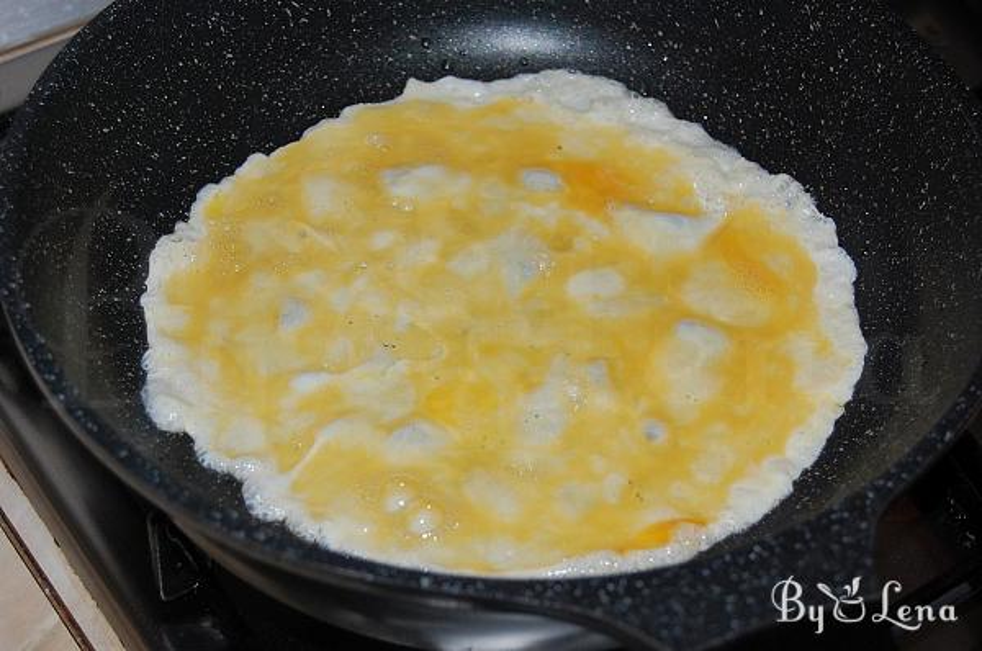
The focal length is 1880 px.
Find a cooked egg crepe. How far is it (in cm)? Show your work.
Position in the image: (506, 331)
Endpoints: (148, 321), (860, 336)
Span in pixels = sqrt((860 - 148)**2 + (336 - 321)**2) = 712 px
Actual span ~ 20.5 cm
Distance from the camera = focal length * actual span / span in pixels = 1880 * 20.5 / 712 = 54.1 cm
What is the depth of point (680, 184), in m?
0.582
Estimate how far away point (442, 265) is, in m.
0.556
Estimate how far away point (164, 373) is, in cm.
52.9
